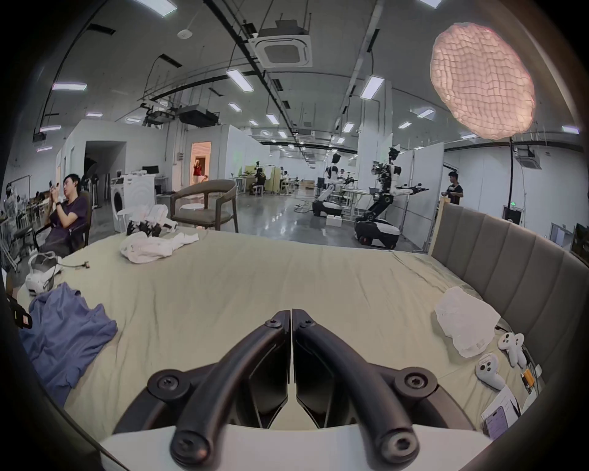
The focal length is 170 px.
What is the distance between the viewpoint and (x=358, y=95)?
4.695 meters

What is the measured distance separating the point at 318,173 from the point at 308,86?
12.194ft

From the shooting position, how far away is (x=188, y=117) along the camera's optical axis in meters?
4.756

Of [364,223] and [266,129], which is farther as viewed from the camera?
[266,129]

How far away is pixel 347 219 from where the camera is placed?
378.2 centimetres

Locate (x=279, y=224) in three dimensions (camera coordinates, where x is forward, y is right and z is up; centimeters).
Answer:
(322.3, -27.7, 21.3)

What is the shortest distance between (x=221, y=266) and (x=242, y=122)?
8321 millimetres

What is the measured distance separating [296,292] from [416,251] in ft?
8.403

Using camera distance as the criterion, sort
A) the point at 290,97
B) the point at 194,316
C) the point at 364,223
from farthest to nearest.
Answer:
the point at 290,97, the point at 364,223, the point at 194,316

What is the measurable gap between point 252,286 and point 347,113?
286.42 inches

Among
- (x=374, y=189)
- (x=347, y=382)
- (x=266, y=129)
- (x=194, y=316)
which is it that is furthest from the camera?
(x=266, y=129)

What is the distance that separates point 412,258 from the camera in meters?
0.830

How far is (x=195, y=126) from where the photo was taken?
5.807 meters

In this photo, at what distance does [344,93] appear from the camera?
4.997 metres

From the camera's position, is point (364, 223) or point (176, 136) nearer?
point (364, 223)

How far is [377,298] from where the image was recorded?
19.72 inches

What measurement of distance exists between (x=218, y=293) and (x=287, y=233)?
231.7 centimetres

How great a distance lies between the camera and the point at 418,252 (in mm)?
2235

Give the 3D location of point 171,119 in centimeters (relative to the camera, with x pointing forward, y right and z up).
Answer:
(488.9, -506.8, 478.9)

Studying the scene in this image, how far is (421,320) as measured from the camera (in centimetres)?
38.8

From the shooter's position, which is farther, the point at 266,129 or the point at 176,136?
the point at 266,129

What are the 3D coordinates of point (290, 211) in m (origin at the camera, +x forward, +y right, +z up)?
(4.440, -0.099, 0.641)

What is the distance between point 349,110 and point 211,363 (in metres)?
7.488
